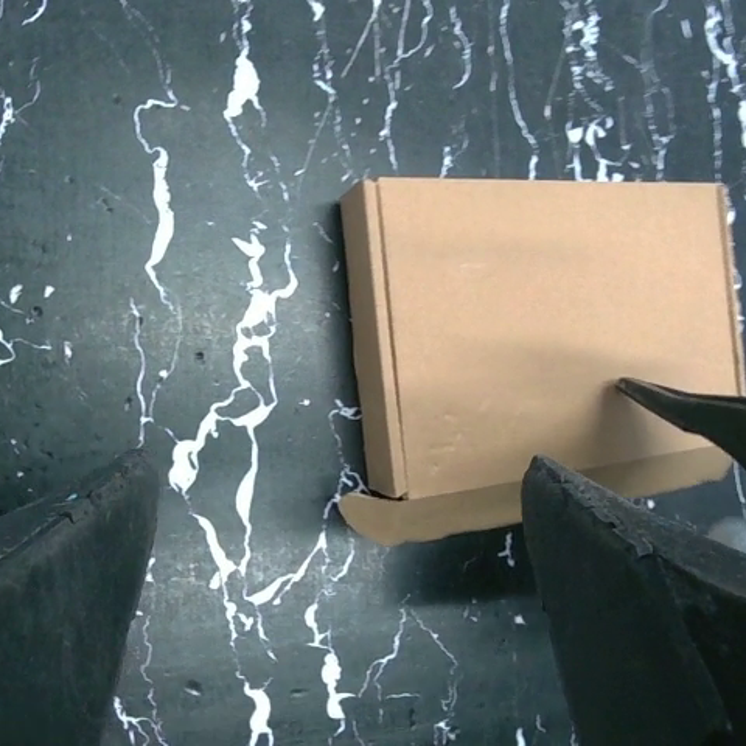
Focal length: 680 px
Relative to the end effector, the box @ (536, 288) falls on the right.
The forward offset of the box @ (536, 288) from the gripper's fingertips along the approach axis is 14.1 cm.
